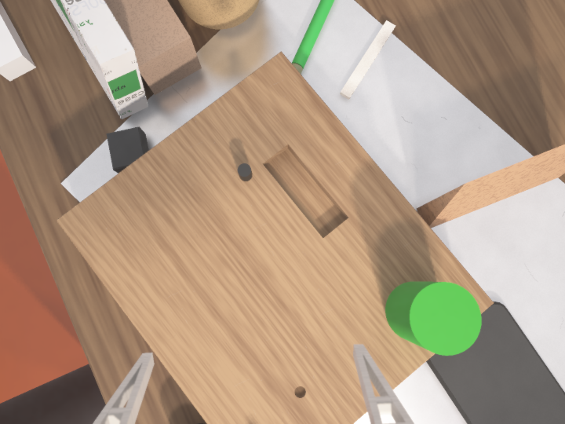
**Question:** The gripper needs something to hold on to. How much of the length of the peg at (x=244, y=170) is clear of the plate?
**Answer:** 1.4 cm

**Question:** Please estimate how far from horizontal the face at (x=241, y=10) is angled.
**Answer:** 83 degrees

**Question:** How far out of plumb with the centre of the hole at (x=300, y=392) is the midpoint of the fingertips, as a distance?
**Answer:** 4.7 cm

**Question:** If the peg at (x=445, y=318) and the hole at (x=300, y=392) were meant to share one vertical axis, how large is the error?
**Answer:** 8.8 cm

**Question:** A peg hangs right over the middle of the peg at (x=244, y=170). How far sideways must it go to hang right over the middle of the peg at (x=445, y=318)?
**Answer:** 13.9 cm

